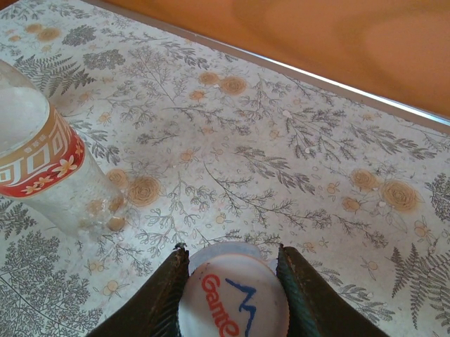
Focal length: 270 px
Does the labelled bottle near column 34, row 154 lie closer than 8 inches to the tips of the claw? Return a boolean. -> True
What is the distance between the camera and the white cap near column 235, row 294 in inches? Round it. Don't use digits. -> Three inches.
